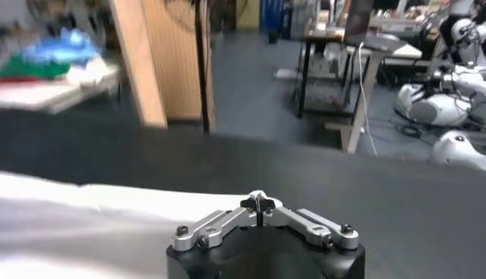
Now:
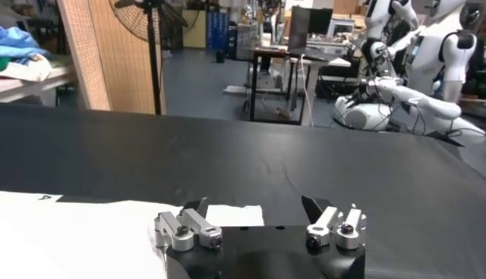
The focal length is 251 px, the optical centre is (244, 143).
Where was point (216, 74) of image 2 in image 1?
[268, 57]
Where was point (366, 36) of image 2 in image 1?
[448, 11]
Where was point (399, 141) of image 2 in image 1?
[477, 184]
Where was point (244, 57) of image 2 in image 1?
[298, 36]
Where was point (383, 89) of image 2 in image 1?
[462, 85]
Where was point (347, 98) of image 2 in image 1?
[414, 88]
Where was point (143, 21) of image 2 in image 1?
[192, 11]
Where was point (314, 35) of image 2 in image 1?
[380, 11]
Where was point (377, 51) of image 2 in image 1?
[461, 31]
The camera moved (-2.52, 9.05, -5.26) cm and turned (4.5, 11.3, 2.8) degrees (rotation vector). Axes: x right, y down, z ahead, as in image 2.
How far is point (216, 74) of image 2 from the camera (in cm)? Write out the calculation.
Match in image 1: (268, 57)
Lens distortion: small
With the camera's turn undone = (268, 57) rotated by (-4.5, -11.3, -2.8) degrees = (215, 79)
Shift in y = 79 - 74 = 5 px, too small to triangulate
Estimated depth: about 453.5 cm
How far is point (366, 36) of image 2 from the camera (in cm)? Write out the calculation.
Match in image 1: (448, 11)
Lens distortion: small
With the camera's turn undone = (448, 11) rotated by (-4.5, -11.3, -2.8) degrees = (366, 42)
Shift in y = 42 - 36 = 6 px, too small to triangulate
Estimated depth: about 243.7 cm
